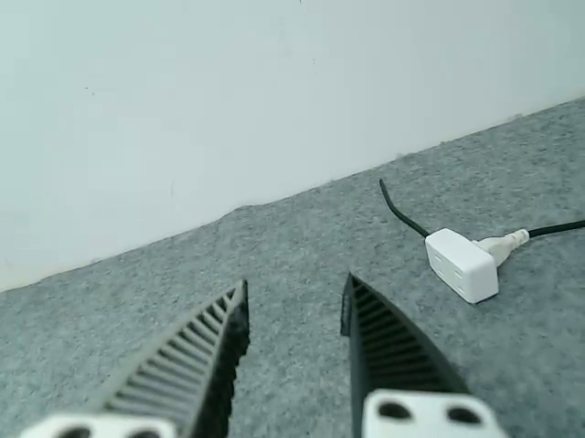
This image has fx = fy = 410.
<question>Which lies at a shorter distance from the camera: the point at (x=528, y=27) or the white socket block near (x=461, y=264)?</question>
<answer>white socket block near (x=461, y=264)</answer>
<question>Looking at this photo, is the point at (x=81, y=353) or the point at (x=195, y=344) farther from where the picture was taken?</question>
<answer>point at (x=81, y=353)</answer>
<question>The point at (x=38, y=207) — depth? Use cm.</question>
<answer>45.9</answer>
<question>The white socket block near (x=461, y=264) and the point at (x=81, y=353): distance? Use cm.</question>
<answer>31.2</answer>
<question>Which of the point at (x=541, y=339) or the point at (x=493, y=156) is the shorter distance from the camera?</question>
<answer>point at (x=541, y=339)</answer>
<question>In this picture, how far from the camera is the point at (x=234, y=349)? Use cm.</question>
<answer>10.6</answer>
